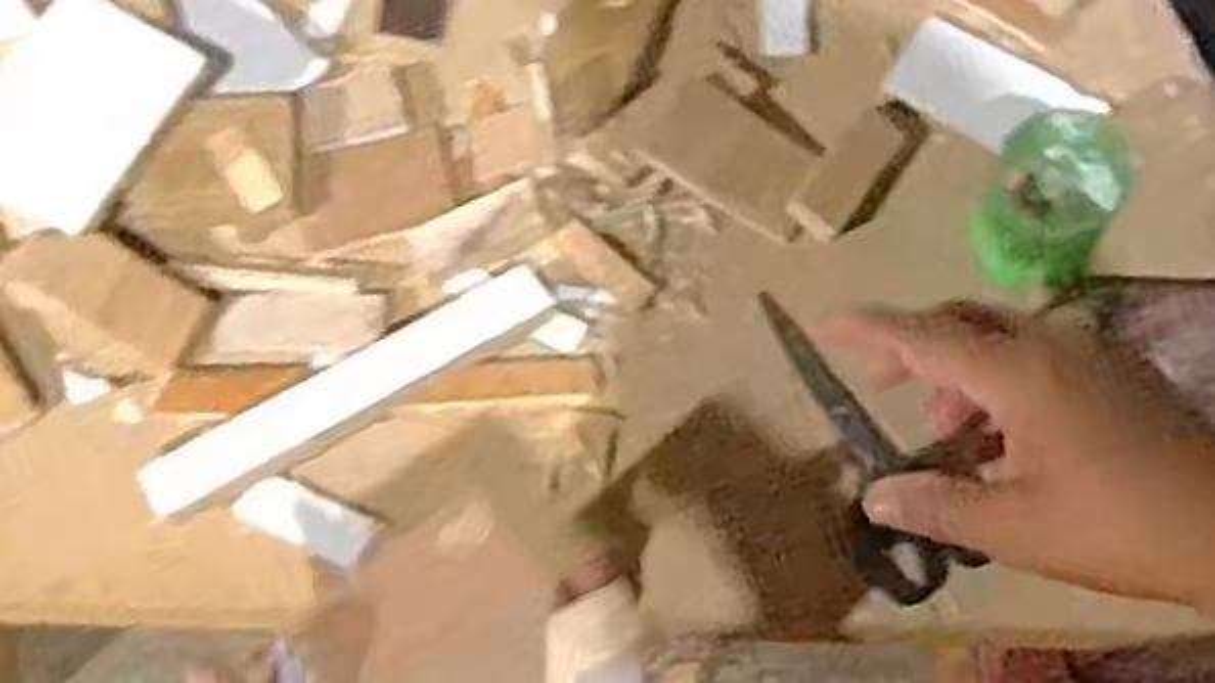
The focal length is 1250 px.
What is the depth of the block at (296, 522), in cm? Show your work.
Edge pixels: (243, 492), (366, 549)
Physical size ≈ 6.2 cm
Size in pixels = √((366 − 243)² + (549 − 492)²) = 136 px
Distance = focal length × physical size ÷ size in pixels = 1250 × 6.2 ÷ 136 = 57.0 cm
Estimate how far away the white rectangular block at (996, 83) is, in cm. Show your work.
Edge pixels: (923, 22), (1108, 114)
Physical size ≈ 10.4 cm
Size in pixels = √((1108 − 923)² + (114 − 22)²) = 207 px
Distance = focal length × physical size ÷ size in pixels = 1250 × 10.4 ÷ 207 = 62.8 cm
